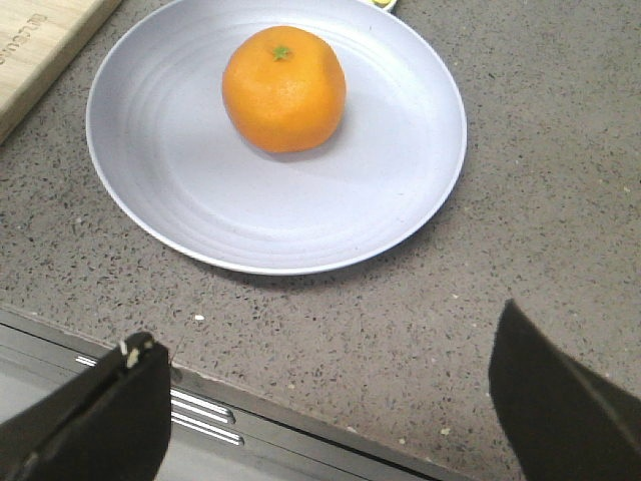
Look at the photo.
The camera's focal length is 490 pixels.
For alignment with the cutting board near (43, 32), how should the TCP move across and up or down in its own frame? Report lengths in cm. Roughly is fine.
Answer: 19 cm left / 8 cm up
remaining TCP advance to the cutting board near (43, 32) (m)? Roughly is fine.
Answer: 0.26 m
